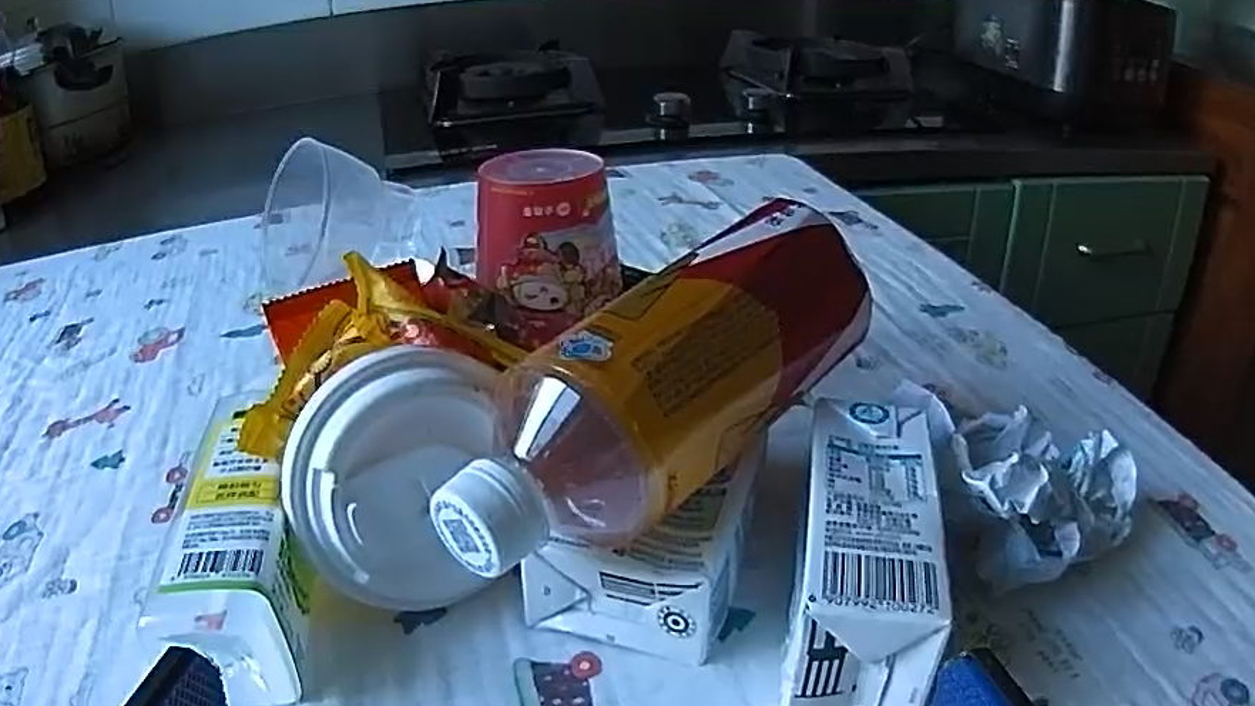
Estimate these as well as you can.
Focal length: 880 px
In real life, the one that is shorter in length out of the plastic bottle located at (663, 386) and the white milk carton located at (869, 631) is the white milk carton.
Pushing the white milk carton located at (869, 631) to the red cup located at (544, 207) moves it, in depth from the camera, farther
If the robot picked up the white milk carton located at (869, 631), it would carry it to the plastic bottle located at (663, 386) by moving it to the left in the frame.
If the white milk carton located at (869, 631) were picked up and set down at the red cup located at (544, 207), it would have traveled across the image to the left.
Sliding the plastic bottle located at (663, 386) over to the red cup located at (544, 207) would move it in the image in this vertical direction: up.
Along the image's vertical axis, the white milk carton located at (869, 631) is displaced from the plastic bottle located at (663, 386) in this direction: down.
